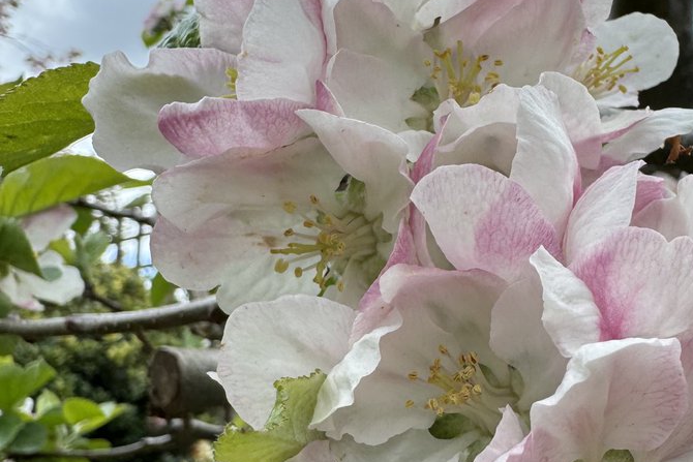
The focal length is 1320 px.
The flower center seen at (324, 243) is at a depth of 20.4 centimeters.
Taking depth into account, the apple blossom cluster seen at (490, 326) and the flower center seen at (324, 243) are 3.3 centimeters apart.
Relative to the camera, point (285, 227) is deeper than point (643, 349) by 5.0 centimeters.
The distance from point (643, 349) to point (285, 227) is 7.4 centimeters.
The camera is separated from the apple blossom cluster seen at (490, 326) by 18.8 centimeters.
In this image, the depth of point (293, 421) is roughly 17.7 centimeters.
